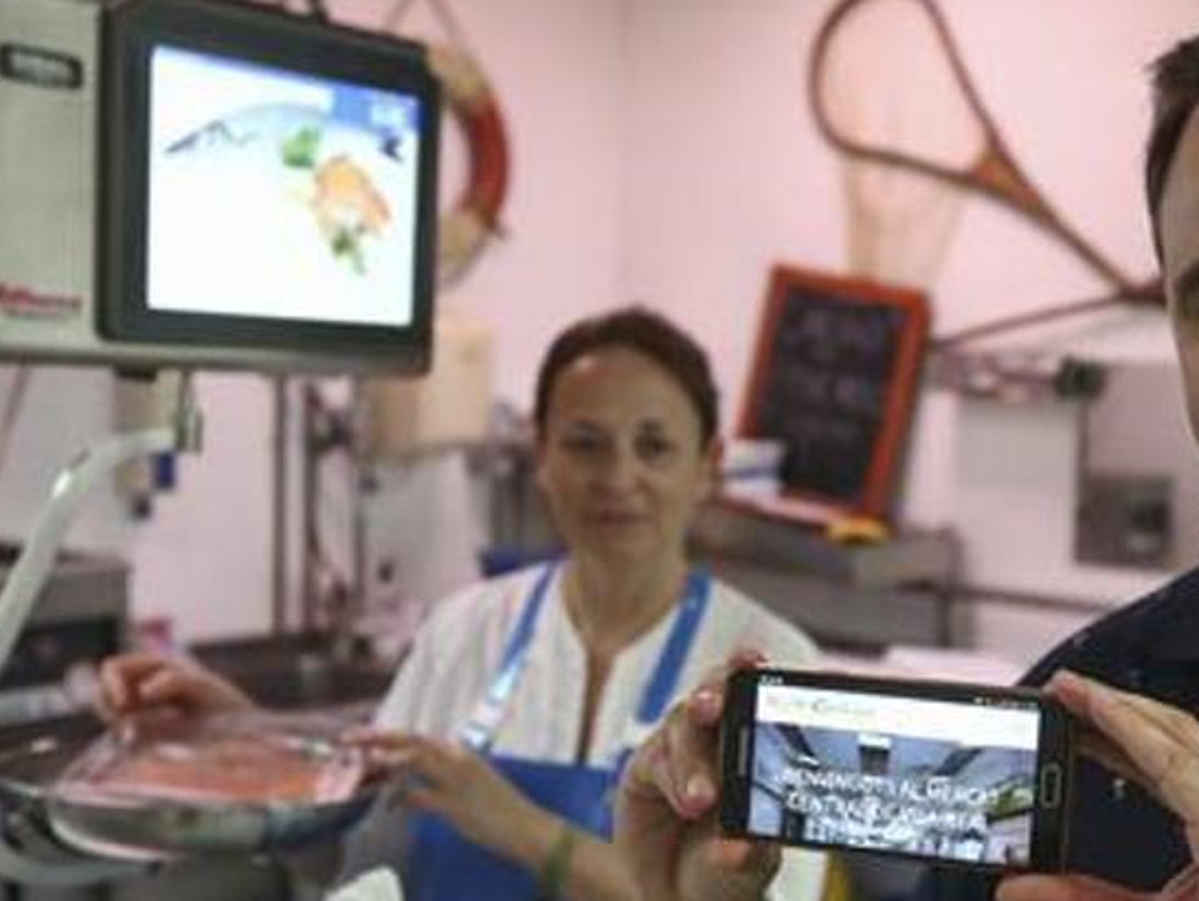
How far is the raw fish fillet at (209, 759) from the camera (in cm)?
156.5
